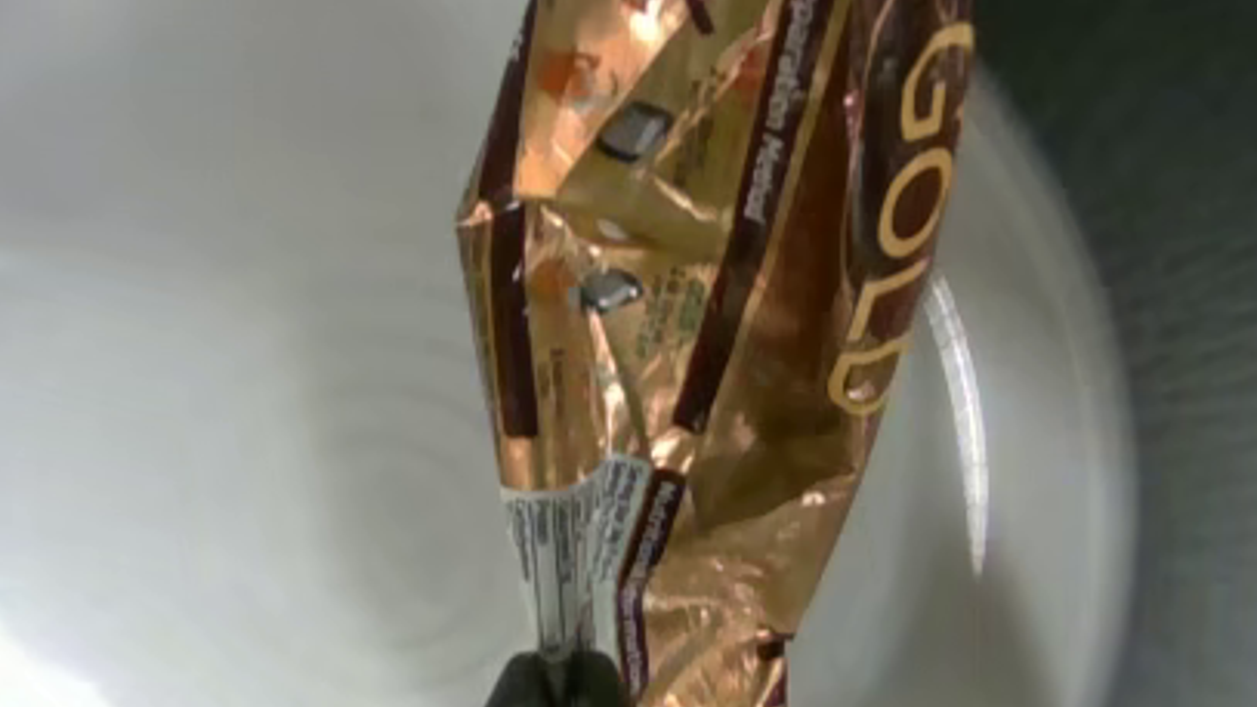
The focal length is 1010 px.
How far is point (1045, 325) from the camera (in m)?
0.132
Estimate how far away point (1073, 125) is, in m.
0.125
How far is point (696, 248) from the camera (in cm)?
9.7
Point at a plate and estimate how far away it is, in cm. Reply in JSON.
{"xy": [57, 625], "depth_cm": 14.4}
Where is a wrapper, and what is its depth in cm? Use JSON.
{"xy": [708, 189], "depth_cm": 9.6}
